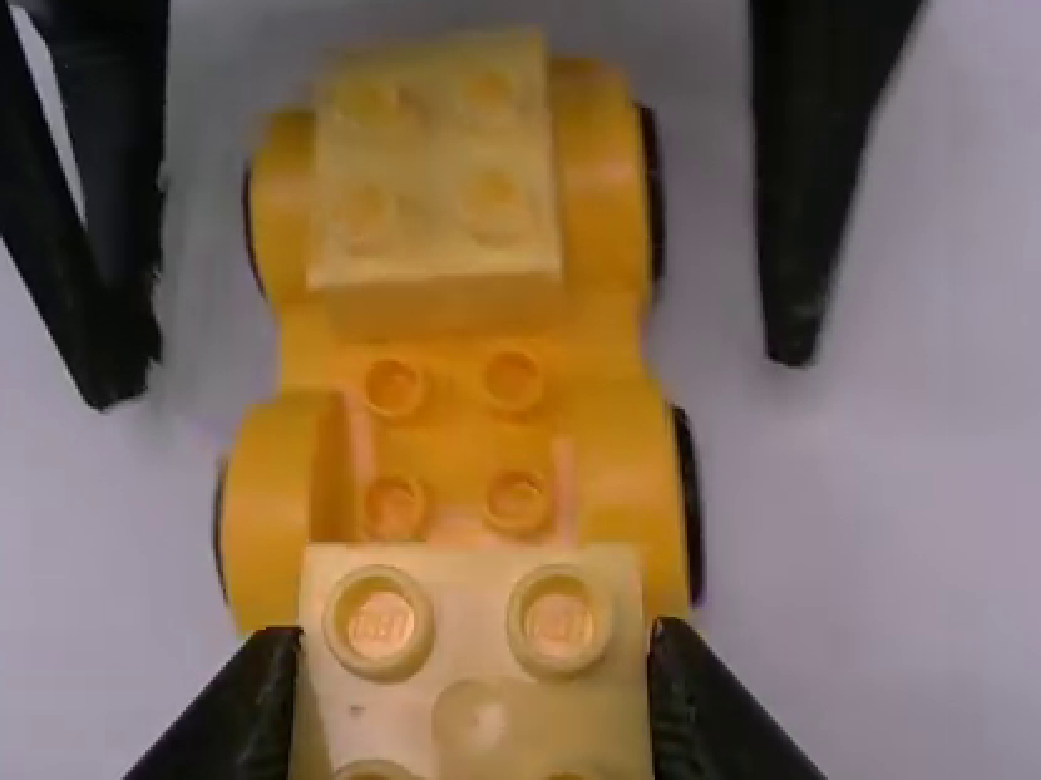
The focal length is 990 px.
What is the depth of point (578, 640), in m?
0.09
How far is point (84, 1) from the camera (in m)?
0.15
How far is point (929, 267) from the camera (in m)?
0.15
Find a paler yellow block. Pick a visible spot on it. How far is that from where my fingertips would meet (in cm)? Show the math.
Where the fingertips would meet: pixel (476, 680), depth ≈ 9.5 cm
Paler yellow block: pixel (470, 773), depth ≈ 8.4 cm
Forward = object depth - fingertip depth = 8.4 - 9.5 = -1.1 cm
Right of the fingertips ≈ -0.1 cm
Down from the fingertips ≈ 0.4 cm
Straight-line distance = √(forward² + right² + down²) = √((-1.1)² + (-0.1)² + 0.4²) = 1.2 cm
